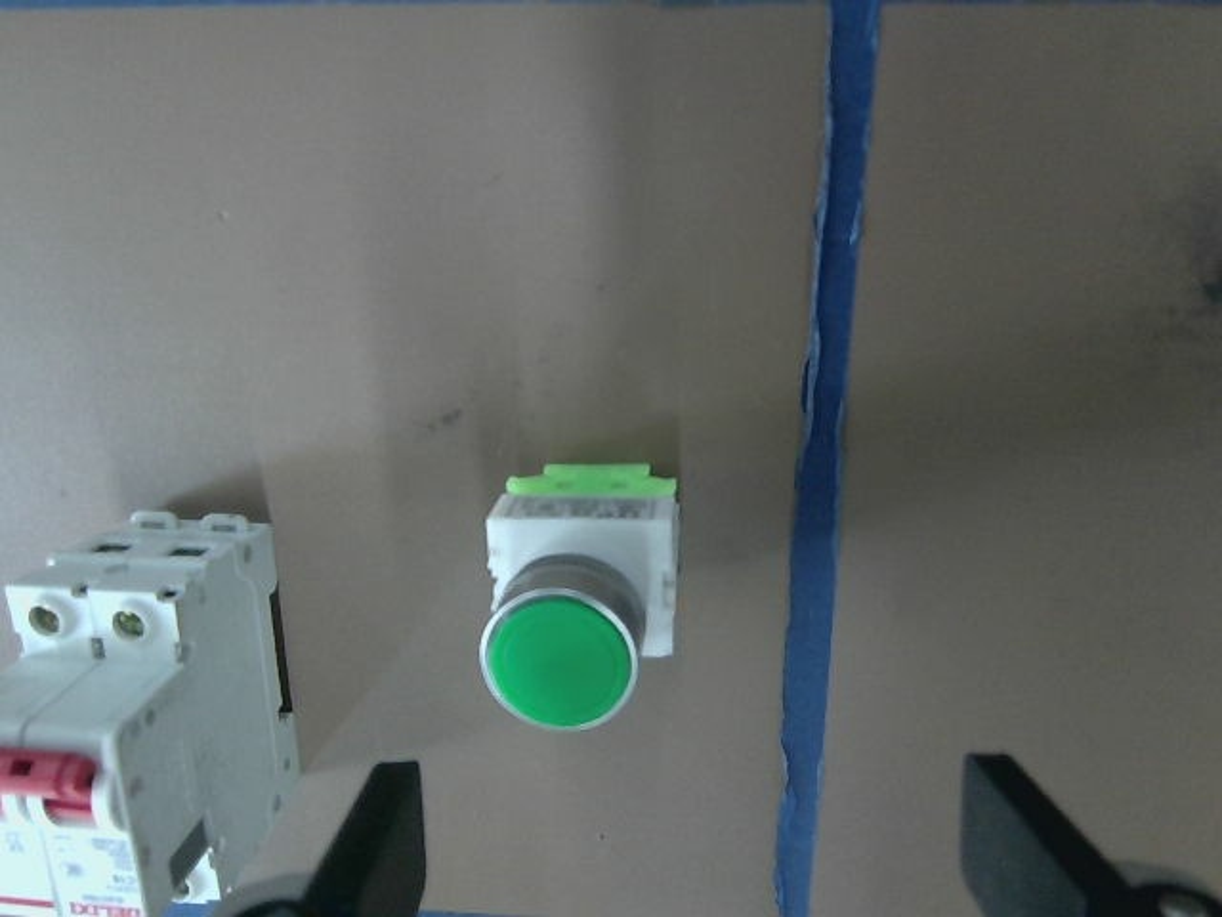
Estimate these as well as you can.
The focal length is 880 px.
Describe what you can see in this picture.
A push button with a round green cap and a white and bright green base sits on a brownish-grey surface, with a white circuit breaker with a red switch to its left. Strips of blue tape run across the surface. Two dark gripper fingers show at the bottom of the view.
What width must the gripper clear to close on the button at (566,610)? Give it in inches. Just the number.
1.0
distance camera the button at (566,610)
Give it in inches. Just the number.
5.8
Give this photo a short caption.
Electrical parts on a taped work surface
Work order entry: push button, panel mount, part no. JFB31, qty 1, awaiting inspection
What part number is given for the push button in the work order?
JFB31
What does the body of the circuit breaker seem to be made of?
White plastic
